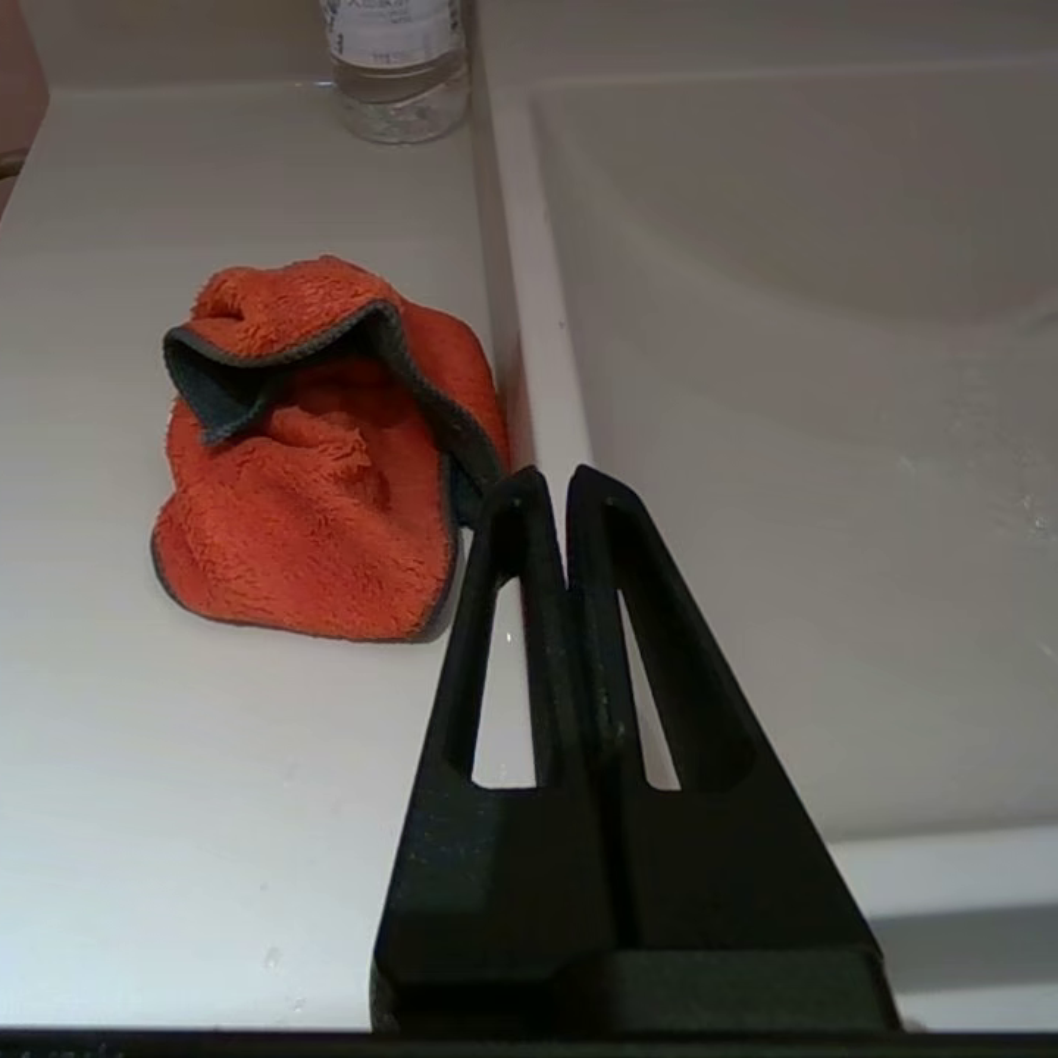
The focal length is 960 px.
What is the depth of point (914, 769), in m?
0.317
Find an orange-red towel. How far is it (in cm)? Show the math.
Position in the image: (337, 453)
Opposite edges: (321, 636), (344, 262)
Size in the image = √((344 − 321)² + (636 − 262)²) = 375 px
Real size ≈ 11.1 cm
Depth = focal length × real size ÷ size in the image = 960 × 11.1 ÷ 375 = 28.4 cm
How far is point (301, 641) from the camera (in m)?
0.291
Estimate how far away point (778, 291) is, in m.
0.440
